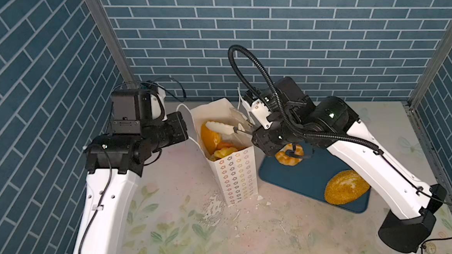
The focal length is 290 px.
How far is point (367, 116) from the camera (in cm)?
120.8
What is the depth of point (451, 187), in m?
1.04
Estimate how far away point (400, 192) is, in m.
0.46
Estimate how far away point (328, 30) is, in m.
1.02
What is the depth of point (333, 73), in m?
1.16
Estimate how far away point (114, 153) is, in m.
0.45
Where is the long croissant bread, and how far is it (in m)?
(224, 151), 0.813 m
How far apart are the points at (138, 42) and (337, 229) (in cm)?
95.4
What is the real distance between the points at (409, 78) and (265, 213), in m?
0.82
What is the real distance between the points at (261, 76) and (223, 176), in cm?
38.8
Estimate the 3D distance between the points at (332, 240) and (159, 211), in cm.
55.8
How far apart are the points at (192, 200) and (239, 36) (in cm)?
60.4
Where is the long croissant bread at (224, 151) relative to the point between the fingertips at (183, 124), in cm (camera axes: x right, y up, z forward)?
9.2, -7.8, 8.7
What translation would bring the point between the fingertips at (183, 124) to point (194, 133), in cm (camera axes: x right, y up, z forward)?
1.0, -2.5, 6.8
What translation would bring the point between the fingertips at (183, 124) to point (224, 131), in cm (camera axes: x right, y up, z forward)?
10.0, -1.8, 2.8
